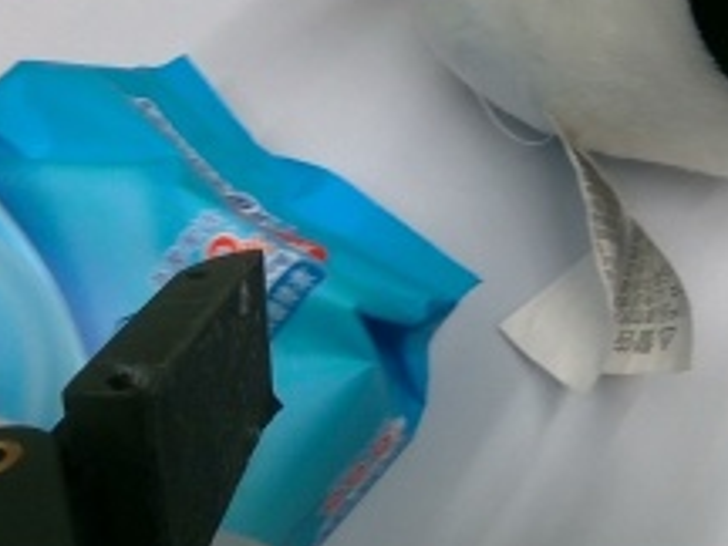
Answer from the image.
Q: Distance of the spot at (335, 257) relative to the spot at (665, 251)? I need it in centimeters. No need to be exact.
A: 10 centimeters
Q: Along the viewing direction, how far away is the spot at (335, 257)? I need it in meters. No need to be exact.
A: 0.15 meters
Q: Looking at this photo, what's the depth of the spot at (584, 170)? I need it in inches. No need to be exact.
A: 7 inches
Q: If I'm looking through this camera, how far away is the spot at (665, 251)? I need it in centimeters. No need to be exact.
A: 20 centimeters
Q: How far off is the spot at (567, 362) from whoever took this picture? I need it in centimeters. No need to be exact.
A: 19 centimeters
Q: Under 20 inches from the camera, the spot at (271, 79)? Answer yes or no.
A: yes
